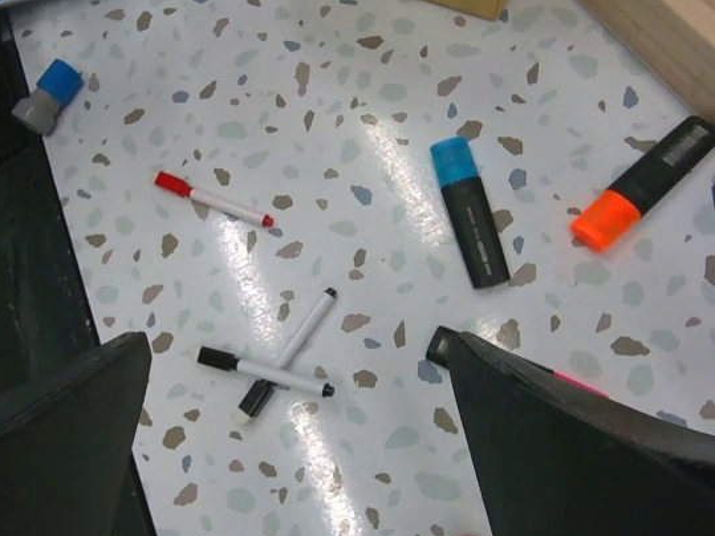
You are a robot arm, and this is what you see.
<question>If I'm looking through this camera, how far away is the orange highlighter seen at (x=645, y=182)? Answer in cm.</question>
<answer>32.2 centimeters</answer>
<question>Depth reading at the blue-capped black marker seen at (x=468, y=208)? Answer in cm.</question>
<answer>34.5 centimeters</answer>
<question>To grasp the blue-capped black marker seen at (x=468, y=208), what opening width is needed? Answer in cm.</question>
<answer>2.6 centimeters</answer>
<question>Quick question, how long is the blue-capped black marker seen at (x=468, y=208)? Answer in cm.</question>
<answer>10.5 centimeters</answer>
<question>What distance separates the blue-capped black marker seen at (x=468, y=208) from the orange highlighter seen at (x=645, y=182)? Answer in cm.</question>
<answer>10.7 centimeters</answer>
